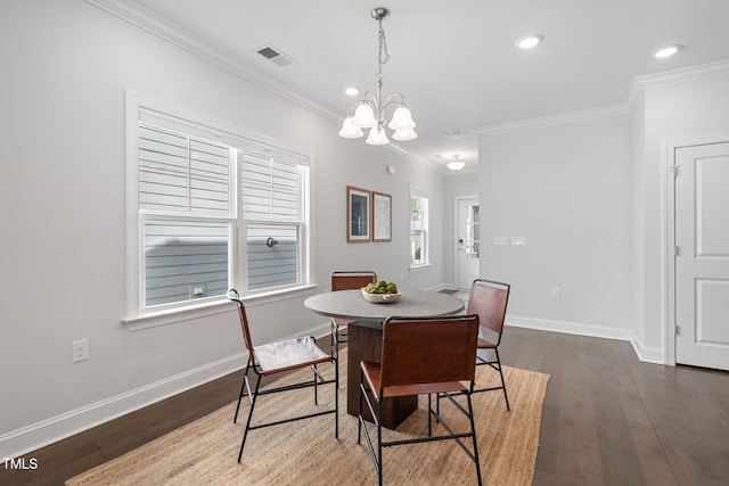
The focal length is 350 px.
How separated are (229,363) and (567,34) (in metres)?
3.74

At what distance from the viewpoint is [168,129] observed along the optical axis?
8.36ft

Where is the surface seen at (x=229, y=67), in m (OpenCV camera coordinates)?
(-1.14, -1.49, 2.96)

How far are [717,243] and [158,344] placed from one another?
184 inches

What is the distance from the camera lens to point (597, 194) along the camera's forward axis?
164 inches

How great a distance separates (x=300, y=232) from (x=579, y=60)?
120 inches

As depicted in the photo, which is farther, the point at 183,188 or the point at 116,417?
the point at 183,188

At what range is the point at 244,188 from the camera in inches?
125

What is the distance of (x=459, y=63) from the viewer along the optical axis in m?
3.03

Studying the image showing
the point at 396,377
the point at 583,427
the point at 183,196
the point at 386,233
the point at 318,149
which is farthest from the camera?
the point at 386,233

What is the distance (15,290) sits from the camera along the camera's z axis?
187cm

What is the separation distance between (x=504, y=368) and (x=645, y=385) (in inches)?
41.6

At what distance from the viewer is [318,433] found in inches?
82.5

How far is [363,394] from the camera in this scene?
199 centimetres

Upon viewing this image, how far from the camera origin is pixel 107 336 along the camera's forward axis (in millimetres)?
2236

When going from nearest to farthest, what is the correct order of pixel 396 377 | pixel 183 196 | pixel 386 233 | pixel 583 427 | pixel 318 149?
pixel 396 377
pixel 583 427
pixel 183 196
pixel 318 149
pixel 386 233

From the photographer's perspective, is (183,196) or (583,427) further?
(183,196)

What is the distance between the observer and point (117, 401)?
2.27 meters

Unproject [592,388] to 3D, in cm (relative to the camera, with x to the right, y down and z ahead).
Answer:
(179, 114, 275)

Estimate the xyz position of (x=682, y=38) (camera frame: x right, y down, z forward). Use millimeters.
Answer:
(2410, -1552, 2650)

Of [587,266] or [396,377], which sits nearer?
[396,377]

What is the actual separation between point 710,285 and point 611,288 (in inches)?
40.2

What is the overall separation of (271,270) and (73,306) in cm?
163
